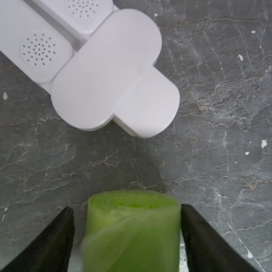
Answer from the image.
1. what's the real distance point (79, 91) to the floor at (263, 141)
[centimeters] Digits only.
14.4
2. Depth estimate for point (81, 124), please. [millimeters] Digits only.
86
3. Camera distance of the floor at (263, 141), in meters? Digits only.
0.128
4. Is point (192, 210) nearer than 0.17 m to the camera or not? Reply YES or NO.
YES.
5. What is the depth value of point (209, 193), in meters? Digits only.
0.119
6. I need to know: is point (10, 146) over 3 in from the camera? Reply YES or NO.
YES.
